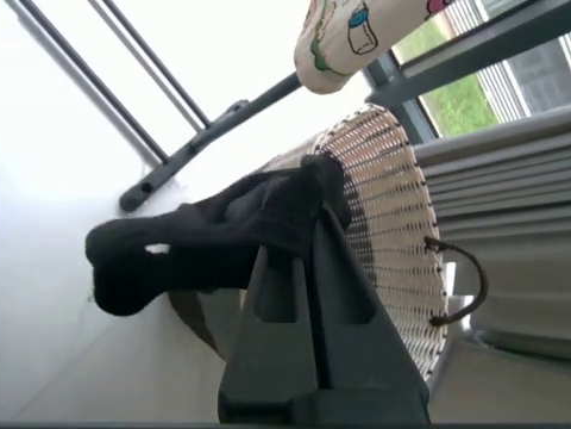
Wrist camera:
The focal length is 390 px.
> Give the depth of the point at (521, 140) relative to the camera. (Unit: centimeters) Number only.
98.2
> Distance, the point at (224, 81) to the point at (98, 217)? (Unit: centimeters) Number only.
45.5
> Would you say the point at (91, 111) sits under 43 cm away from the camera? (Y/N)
N
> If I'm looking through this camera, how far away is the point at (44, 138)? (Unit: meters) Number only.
0.717
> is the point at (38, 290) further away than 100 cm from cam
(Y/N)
N
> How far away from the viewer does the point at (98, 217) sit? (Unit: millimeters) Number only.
758
